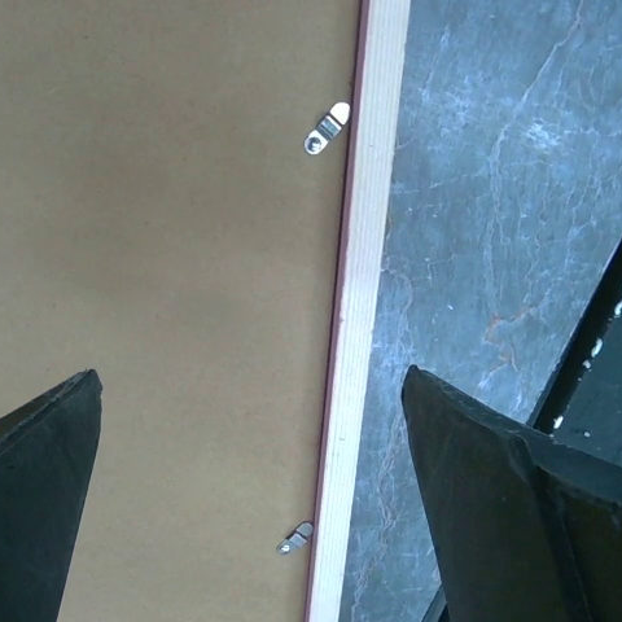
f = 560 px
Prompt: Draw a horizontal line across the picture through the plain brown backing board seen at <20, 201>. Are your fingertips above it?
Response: No.

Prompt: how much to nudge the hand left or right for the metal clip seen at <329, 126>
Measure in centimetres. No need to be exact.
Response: 3 centimetres to the right.

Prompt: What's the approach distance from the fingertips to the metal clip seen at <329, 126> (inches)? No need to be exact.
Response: 5 inches.

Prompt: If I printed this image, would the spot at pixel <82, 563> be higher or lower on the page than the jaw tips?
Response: Lower.

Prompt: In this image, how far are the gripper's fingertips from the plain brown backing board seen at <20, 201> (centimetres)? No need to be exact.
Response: 14 centimetres.

